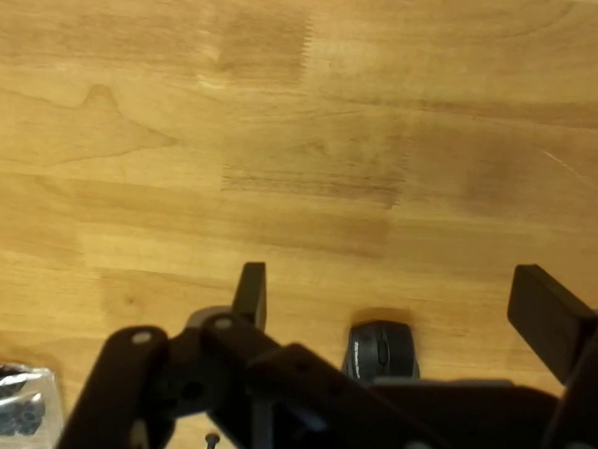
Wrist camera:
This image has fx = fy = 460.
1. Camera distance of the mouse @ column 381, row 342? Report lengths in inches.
Approximately 15.2 inches.
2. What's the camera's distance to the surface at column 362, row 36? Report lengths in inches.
Approximately 11.8 inches.
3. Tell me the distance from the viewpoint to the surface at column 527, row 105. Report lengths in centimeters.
Approximately 31.7 centimeters.
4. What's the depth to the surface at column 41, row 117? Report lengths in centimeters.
Approximately 32.6 centimeters.
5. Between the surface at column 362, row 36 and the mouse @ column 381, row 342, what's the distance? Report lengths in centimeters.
Approximately 24.0 centimeters.
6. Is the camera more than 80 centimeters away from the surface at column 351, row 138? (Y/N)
N.
